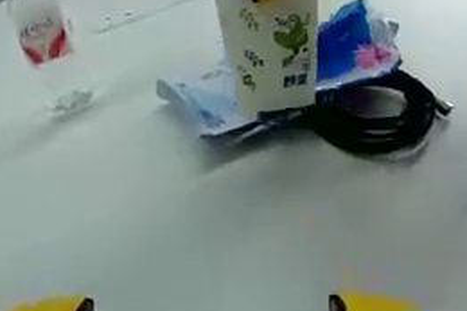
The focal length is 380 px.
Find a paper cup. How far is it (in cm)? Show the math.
Location: (273, 45)
Opposite edges: (225, 45), (315, 47)
Apparent size = sqrt((315 - 225)**2 + (47 - 45)**2) = 90 px
Real size ~ 5.3 cm
Depth = focal length * real size / apparent size = 380 * 5.3 / 90 = 22.4 cm
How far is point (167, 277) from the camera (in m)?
0.211
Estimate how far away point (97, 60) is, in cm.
45.9
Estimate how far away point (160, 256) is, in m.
0.223
